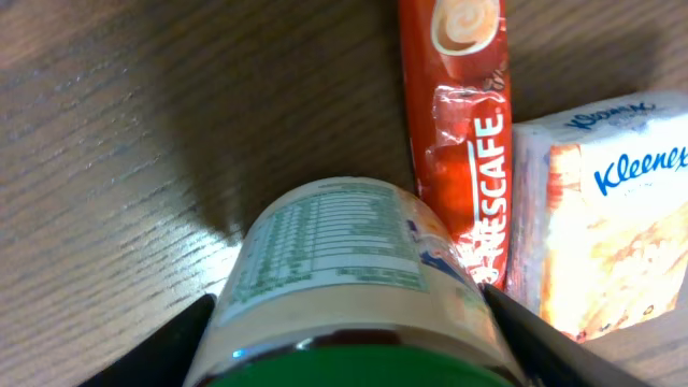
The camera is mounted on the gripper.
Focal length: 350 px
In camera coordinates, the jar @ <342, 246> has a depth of 3 inches.
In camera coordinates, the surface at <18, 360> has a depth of 5 inches.
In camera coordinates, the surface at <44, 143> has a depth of 4 inches.
